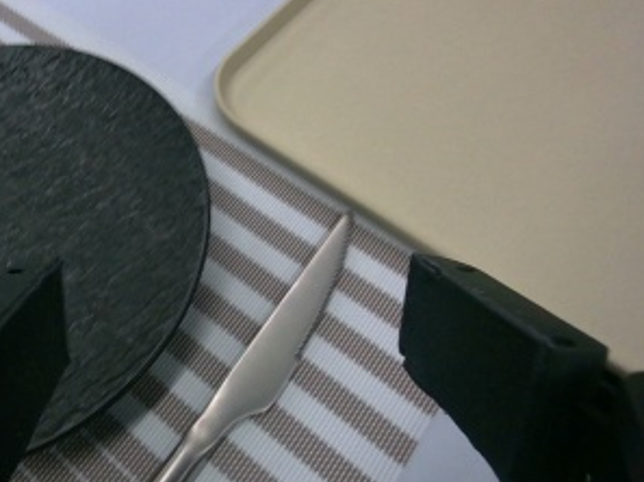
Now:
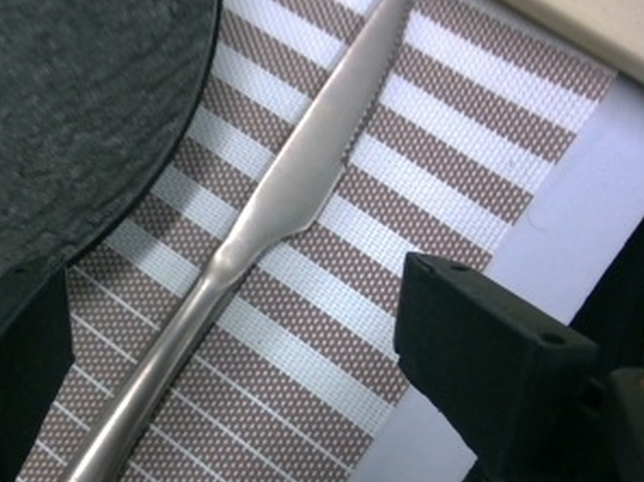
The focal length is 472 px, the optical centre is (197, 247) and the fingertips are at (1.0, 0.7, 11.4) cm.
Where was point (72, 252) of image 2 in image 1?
[81, 418]
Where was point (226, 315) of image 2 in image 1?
[199, 479]
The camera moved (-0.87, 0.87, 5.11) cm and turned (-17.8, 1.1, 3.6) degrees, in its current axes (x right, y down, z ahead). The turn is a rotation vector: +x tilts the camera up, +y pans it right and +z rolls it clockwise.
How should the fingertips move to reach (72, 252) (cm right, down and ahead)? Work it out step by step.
In image 1: (81, 418)
Lens distortion: small
With the camera's turn undone = (81, 418) rotated by (17.8, -1.1, -3.6) degrees = (85, 272)
Parallax in y = 272 - 252 = 20 px
Pixels from centre = 272 - 247 = 25 px
Depth = (focal length * move down - pixels from centre * move ahead) / parallax = (472 * 0.87 - 25 * 5.11) / 20 = (410.64 - 127.75) / 20 = 282.89 / 20 = 14.1 cm
Right of the camera = (x - centre x) * depth / focal length = (72 - 197) * 14.1 / 472 = -3.7 cm
Down from the camera = (y - centre y) * depth / focal length = (252 - 247) * 14.1 / 472 = 0.1 cm
Offset = (right, down, depth) - fingertips = (-3.7, 0.1, 14.1) - (1.0, 0.7, 11.4) = (-4.7, -0.6, 2.7) cm
Between the fingers? no
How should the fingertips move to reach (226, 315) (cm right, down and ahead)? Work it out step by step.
In image 1: (199, 479)
Lens distortion: small
With the camera's turn undone = (199, 479) rotated by (17.8, -1.1, -3.6) degrees = (199, 316)
Parallax in x = 199 - 226 = -27 px
Pixels from centre = 199 - 197 = 2 px
Depth = (focal length * move right - pixels from centre * move ahead) / parallax = (472 * (-0.87) - 2 * 5.11) / (-27) = (-410.64 - 10.22) / (-27) = -420.86 / (-27) = 15.6 cm
Right of the camera = (x - centre x) * depth / focal length = (226 - 197) * 15.6 / 472 = 1.0 cm
Down from the camera = (y - centre y) * depth / focal length = (315 - 247) * 15.6 / 472 = 2.2 cm
Offset = (right, down, depth) - fingertips = (1.0, 2.2, 15.6) - (1.0, 0.7, 11.4) = (0.0, 1.5, 4.2) cm
Between the fingers? no
